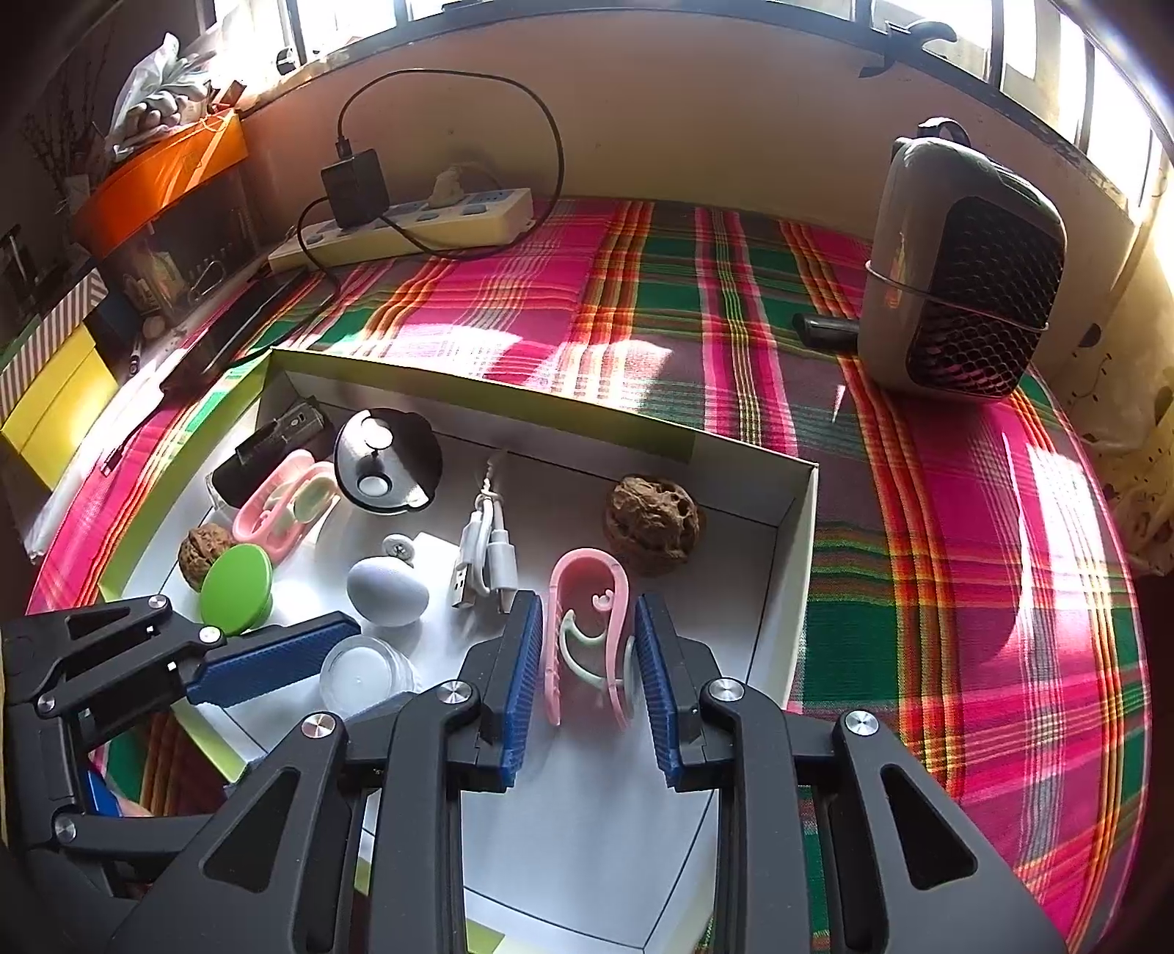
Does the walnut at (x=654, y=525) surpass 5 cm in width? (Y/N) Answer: N.
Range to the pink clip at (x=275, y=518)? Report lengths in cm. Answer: About 14.1 cm.
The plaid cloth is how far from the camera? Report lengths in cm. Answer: About 12.1 cm.
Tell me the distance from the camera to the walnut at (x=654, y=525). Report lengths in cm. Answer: About 12.1 cm.
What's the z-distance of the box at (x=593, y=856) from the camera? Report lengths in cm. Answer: About 9.2 cm.
